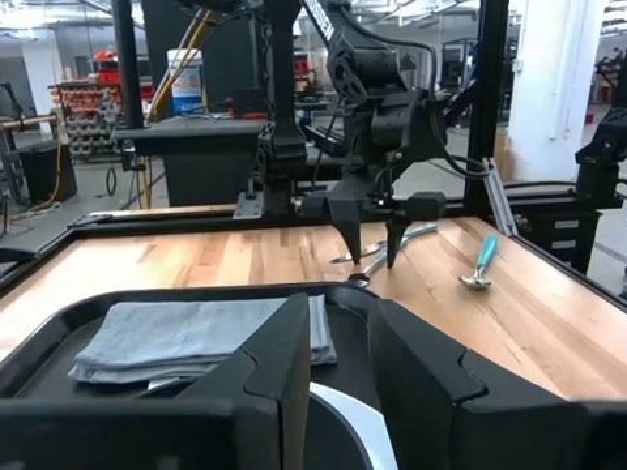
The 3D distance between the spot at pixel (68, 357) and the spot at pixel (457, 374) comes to 433 mm.
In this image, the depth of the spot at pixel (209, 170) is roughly 1357 mm.
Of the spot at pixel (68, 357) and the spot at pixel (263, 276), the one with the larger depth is the spot at pixel (263, 276).
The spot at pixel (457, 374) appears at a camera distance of 66 mm.
